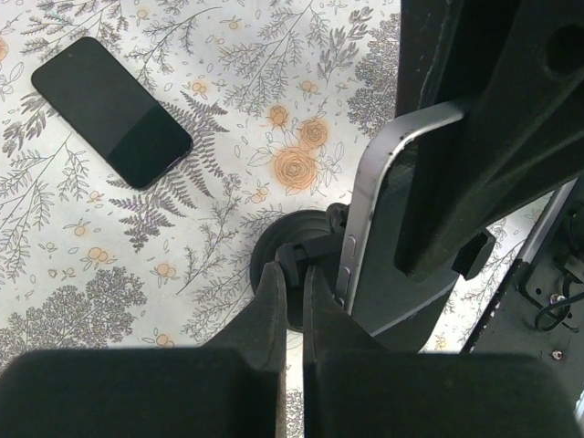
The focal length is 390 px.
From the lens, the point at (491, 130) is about 8.8 cm away.
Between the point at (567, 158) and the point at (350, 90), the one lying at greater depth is the point at (350, 90).
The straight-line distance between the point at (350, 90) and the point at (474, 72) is 32.3 cm.
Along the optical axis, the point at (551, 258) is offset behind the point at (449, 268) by 22.8 cm.
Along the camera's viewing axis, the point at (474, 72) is 9.9 cm out.
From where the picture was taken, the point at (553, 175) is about 11.7 cm away.
